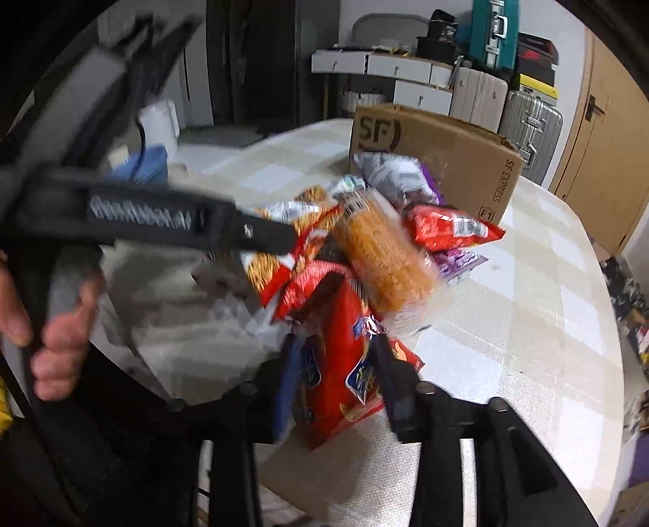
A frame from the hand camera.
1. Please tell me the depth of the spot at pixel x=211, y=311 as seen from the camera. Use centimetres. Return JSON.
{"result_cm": 19.7}
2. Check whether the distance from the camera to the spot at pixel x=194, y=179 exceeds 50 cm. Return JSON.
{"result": false}
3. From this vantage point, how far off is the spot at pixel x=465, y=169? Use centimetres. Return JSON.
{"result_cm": 23.5}
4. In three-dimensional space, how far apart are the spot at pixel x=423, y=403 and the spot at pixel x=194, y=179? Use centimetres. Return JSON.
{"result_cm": 46.6}
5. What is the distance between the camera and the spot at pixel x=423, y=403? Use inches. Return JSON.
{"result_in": 2.9}
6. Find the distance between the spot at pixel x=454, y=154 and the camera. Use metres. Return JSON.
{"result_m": 0.231}
